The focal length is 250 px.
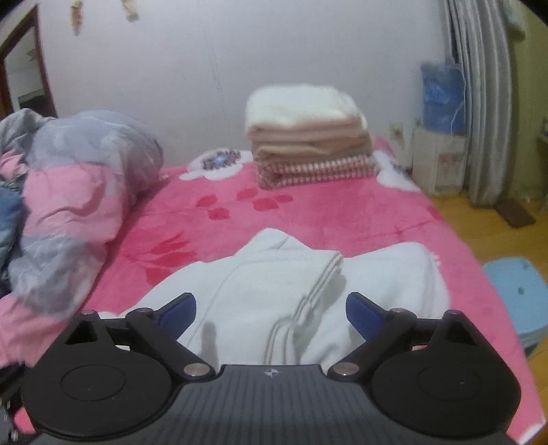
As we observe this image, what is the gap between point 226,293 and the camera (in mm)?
176

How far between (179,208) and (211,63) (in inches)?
40.50

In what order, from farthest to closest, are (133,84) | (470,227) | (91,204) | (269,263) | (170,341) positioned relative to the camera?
(133,84) > (470,227) > (91,204) > (269,263) > (170,341)

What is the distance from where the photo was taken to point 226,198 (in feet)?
1.650

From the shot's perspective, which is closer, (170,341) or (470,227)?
(170,341)

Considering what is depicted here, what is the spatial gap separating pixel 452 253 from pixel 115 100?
1.697m

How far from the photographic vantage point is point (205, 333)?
0.508ft

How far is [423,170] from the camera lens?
1.245 m

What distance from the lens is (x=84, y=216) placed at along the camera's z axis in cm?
36.7

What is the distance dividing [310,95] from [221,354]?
1.622 ft

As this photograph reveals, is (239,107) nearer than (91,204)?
No

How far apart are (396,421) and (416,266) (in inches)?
7.96

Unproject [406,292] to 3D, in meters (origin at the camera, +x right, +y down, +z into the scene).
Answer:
(0.112, 0.047, 0.189)

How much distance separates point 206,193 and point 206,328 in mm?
425

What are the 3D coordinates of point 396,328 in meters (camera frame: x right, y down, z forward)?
(0.042, 0.031, 0.075)

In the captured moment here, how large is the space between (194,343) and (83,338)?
9.1 cm

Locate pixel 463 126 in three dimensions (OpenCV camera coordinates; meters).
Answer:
(0.992, -0.571, 0.958)

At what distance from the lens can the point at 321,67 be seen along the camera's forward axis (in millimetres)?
1083

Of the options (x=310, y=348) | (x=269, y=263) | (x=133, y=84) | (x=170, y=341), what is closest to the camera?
(x=170, y=341)

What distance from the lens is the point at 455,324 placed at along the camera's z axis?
7.1cm

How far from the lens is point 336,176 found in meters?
0.470

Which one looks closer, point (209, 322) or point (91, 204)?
point (209, 322)

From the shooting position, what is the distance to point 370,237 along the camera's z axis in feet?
1.069
